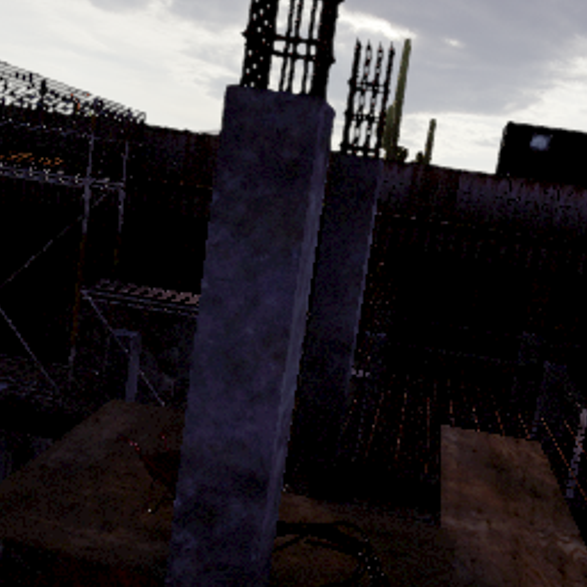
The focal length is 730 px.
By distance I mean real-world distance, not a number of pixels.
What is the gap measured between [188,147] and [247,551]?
29216 mm

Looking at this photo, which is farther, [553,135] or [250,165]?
[553,135]

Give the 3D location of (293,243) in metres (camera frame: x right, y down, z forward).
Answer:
(0.01, -0.31, 4.56)

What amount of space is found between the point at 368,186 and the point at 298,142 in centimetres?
500

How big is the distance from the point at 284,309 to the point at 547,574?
484cm

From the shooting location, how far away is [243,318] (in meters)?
4.67

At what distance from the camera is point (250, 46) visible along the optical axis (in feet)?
15.0

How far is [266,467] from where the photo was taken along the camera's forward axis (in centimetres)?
474

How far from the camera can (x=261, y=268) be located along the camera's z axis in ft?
15.1

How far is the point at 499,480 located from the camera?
10.0 metres

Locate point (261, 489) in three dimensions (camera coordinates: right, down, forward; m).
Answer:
(-0.19, 1.27, 4.76)

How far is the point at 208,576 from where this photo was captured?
16.1 ft

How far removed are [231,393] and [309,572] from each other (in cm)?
296

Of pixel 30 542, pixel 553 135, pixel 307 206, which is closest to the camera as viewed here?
pixel 307 206

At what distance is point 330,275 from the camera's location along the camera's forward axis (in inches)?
377

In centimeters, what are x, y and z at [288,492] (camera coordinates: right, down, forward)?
(-3, 241, 889)

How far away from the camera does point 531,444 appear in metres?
11.9

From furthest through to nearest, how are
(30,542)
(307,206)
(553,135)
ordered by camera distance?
1. (553,135)
2. (30,542)
3. (307,206)

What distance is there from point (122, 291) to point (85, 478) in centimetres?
585

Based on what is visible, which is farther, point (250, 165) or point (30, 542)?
point (30, 542)

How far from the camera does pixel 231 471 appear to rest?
4.79 metres

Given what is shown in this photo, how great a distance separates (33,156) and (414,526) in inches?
750
